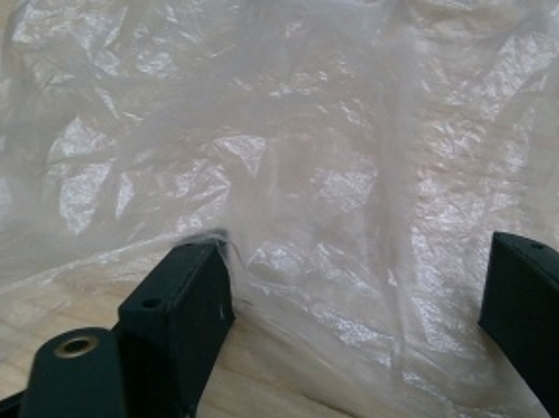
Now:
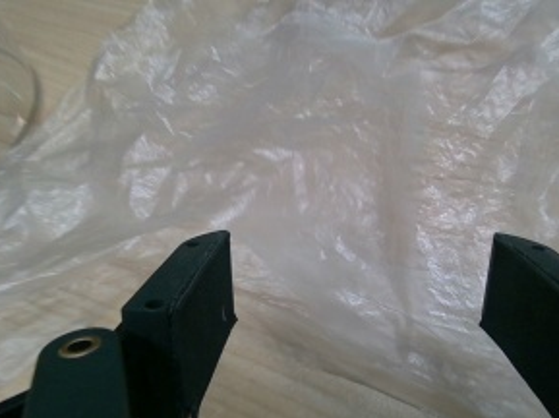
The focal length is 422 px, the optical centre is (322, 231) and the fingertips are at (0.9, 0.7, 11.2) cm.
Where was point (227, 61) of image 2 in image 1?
[186, 23]
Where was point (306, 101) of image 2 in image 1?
[283, 75]
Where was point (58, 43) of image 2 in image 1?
out of view
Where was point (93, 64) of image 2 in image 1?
[11, 21]
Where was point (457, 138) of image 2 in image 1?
[458, 120]
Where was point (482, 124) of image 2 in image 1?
[486, 104]
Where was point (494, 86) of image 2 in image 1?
[500, 59]
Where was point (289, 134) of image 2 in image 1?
[262, 117]
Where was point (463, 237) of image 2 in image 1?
[466, 239]
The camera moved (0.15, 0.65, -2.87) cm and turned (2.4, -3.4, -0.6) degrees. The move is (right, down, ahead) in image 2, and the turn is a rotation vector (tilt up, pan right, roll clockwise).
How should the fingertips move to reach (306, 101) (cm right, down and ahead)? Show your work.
Match in image 1: (283, 75)
Lens distortion: small
Corrected for the turn = (283, 75) rotated by (-2.4, 3.4, 0.6) degrees = (310, 95)
Parallax in y = 95 - 101 = -6 px, too small to triangulate
Depth by eye ~ 18.2 cm
Right of the camera = (x - centre x) * depth / focal length = (306 - 322) * 18.2 / 422 = -0.7 cm
Down from the camera = (y - centre y) * depth / focal length = (101 - 231) * 18.2 / 422 = -5.6 cm
Offset = (right, down, depth) - fingertips = (-0.7, -5.6, 18.2) - (0.9, 0.7, 11.2) = (-1.6, -6.3, 7.0) cm
Is that point where the fingertips would close? no
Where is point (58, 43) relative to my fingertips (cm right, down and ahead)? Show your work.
Match in image 1: out of view, so can't triangulate
Depth by eye ~ 21.6 cm
Right of the camera = (x - centre x) * depth / focal length = (58 - 322) * 21.6 / 422 = -13.5 cm
Down from the camera = (y - centre y) * depth / focal length = (43 - 231) * 21.6 / 422 = -9.6 cm
Offset = (right, down, depth) - fingertips = (-13.5, -9.6, 21.6) - (0.9, 0.7, 11.2) = (-14.4, -10.3, 10.4) cm
Is that point where the fingertips would close? no
